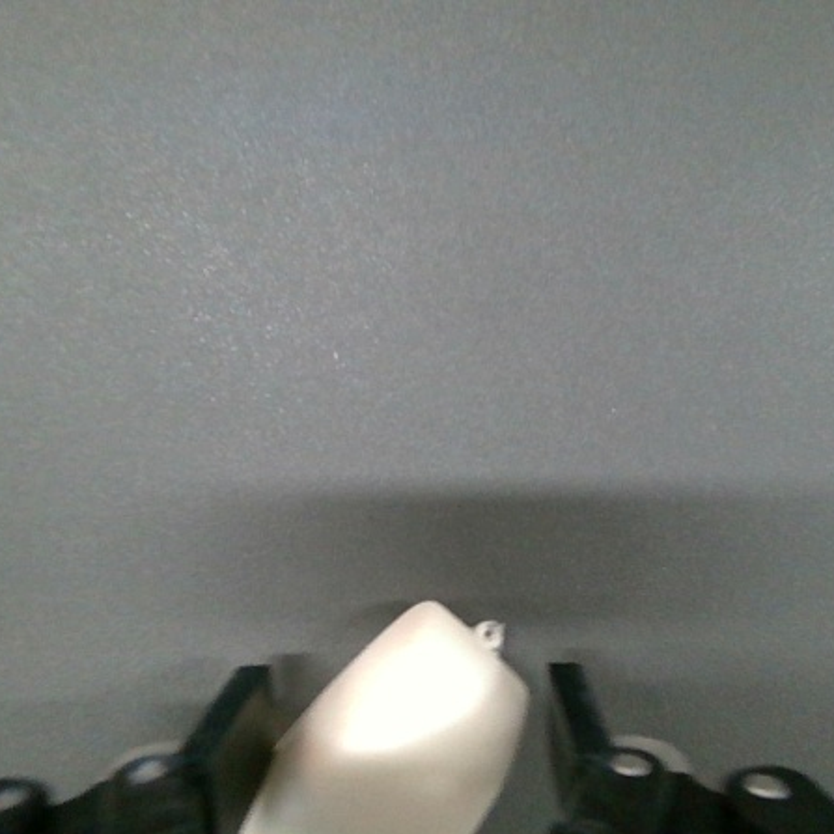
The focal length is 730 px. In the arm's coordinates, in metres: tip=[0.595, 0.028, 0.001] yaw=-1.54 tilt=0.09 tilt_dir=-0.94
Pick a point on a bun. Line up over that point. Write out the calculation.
Bun: at (387, 756)
Spot straight below the gripper: (411, 729)
Error right in the picture ≈ -0.005 m
Error up in the picture ≈ 0.010 m (measured parallel to the ground, though from here the point appears below the landing spot)
Picture right, in the arm's axes = (cos(yaw), sin(yaw)) = (cos(-1.54), sin(-1.54)) = (0.031, -1.000)
Picture up, in the arm's axes = (-sin(yaw), cos(yaw)) = (1.000, 0.031)
Move = error right * picture right + error up * picture up = -0.005 * (0.031, -1.000) + 0.010 * (1.000, 0.031) = (0.010, 0.005) m
Goal = tip + move = (0.595, 0.028) + (0.010, 0.005) = (0.605, 0.033) m
Distance to move = sqrt(0.010^2 + 0.005^2) = 0.011 m
Lined up before the move (within 0.02 m)? 0.011 < 0.02, so yes
